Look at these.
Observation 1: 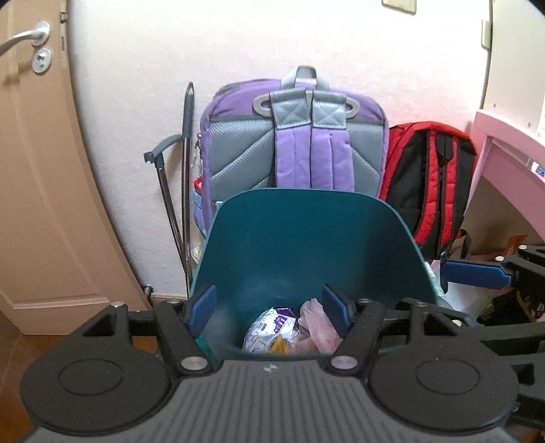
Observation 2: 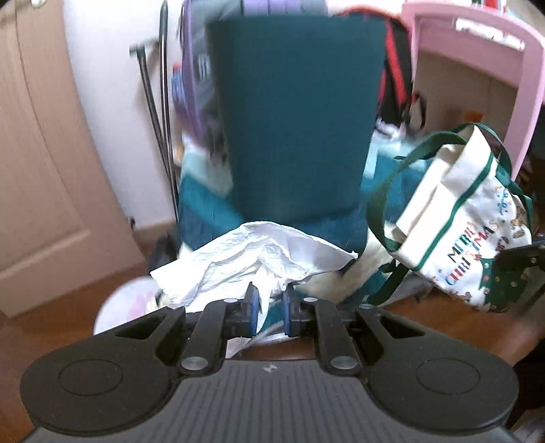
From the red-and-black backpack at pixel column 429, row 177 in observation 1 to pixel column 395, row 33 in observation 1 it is 13.0 in.
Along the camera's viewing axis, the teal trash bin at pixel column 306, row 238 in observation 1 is 14.8 in out.
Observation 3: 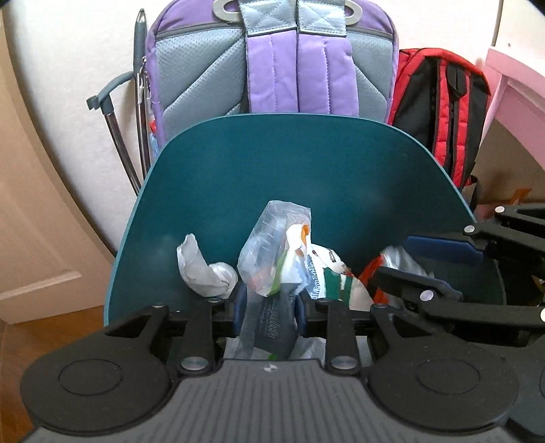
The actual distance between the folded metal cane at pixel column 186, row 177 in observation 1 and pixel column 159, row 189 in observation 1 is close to 4.9 in.
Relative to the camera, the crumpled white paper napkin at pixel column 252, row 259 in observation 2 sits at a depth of 5.6 in.
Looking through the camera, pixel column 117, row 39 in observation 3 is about 11.4 in away.
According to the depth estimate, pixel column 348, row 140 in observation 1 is 13.3 in from the camera.
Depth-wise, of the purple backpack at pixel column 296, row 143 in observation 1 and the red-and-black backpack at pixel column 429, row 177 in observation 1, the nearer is the purple backpack.
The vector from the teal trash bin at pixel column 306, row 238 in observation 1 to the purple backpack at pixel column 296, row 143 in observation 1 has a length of 5.5 in.
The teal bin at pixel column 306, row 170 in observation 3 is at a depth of 10.2 in.
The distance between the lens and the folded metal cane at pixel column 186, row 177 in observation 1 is 20.9 in.
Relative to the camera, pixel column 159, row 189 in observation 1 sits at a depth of 23.9 in.
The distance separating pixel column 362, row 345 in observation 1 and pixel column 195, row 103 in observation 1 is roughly 21.2 in.
